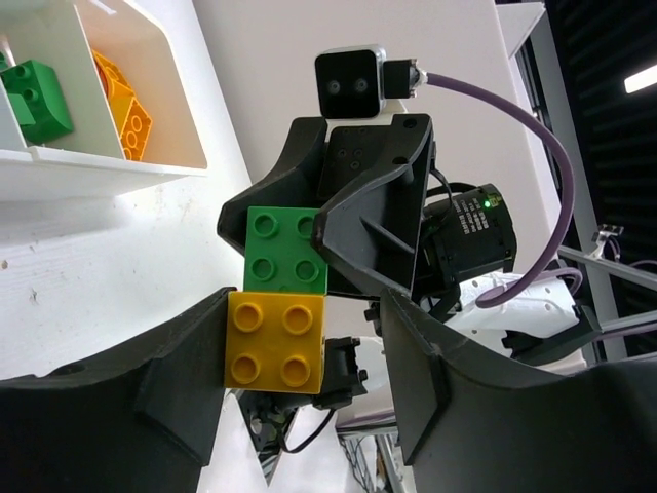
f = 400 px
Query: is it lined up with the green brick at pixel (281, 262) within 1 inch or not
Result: yes
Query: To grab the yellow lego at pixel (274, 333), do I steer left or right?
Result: left
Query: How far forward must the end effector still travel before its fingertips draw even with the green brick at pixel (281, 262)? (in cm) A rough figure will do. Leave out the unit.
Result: 1
